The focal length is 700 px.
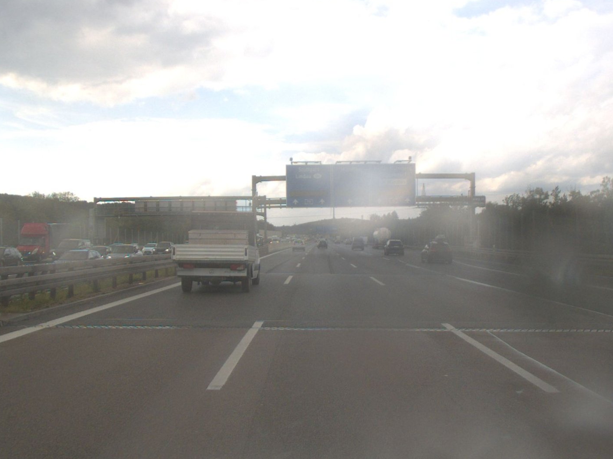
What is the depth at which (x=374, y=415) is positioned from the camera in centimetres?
596

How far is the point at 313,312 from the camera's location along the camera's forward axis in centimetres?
1462

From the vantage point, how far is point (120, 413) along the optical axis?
20.0 feet

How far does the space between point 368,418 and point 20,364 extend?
185 inches

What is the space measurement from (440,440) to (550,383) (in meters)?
2.57

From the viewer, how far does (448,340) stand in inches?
419

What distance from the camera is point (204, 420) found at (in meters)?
5.90

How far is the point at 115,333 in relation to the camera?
1117cm

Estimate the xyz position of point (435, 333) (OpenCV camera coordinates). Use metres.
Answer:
(2.06, 1.60, 11.16)

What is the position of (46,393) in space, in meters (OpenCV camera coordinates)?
(-2.50, 1.51, 6.88)

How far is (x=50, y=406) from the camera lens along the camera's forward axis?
636cm

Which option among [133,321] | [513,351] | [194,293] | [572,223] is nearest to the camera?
[513,351]

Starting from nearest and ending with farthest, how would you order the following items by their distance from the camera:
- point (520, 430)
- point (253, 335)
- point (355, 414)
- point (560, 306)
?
1. point (520, 430)
2. point (355, 414)
3. point (253, 335)
4. point (560, 306)

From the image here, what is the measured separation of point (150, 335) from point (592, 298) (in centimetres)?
1220

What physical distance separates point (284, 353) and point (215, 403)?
109 inches

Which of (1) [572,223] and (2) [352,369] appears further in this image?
(1) [572,223]

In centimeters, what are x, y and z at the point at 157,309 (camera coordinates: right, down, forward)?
(-319, 164, 1521)

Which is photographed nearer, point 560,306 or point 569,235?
point 560,306

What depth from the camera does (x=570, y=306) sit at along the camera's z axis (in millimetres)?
15946

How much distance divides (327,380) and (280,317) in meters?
6.25

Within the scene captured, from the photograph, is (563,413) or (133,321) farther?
(133,321)

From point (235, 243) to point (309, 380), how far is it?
10669 mm

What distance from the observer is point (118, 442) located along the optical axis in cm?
545
